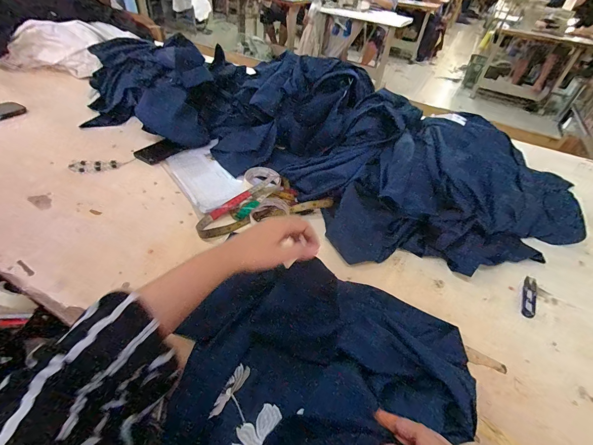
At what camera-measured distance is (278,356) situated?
0.395 meters

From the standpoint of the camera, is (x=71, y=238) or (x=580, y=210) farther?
(x=580, y=210)

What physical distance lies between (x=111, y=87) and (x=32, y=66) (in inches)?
18.69

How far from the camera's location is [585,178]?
904 millimetres

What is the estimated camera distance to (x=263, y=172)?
72.4 centimetres

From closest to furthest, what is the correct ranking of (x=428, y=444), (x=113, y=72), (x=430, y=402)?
(x=428, y=444) → (x=430, y=402) → (x=113, y=72)

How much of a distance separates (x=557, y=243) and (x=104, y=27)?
5.346 feet

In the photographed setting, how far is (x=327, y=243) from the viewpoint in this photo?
59.6cm

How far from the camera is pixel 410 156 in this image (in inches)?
24.83

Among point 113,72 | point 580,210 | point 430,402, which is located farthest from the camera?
point 113,72

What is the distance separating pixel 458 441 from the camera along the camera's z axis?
1.163ft

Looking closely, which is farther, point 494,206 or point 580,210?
point 580,210

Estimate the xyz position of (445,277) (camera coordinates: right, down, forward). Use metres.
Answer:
(0.284, 0.105, 0.567)

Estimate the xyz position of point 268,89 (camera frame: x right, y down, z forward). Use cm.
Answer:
(-8.0, -38.0, 85.0)

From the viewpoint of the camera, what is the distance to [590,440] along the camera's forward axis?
388 millimetres

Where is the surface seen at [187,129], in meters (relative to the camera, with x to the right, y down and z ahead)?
(-0.304, -0.261, 0.830)

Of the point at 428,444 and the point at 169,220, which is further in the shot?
the point at 169,220

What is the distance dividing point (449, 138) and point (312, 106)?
349 mm

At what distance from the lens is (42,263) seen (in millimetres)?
523

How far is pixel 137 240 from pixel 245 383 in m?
0.363

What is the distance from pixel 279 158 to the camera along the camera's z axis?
0.755 m

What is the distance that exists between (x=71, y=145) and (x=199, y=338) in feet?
2.312

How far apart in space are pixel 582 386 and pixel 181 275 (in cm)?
58.8
